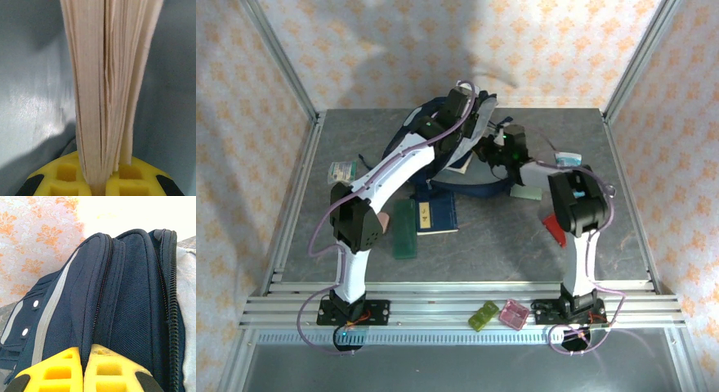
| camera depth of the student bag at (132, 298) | 10 cm. |
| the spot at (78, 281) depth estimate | 11 cm. |
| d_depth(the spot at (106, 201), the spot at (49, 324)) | 21 cm. |
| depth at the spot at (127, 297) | 11 cm. |
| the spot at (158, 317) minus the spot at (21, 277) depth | -32 cm. |
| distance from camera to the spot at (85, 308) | 9 cm. |
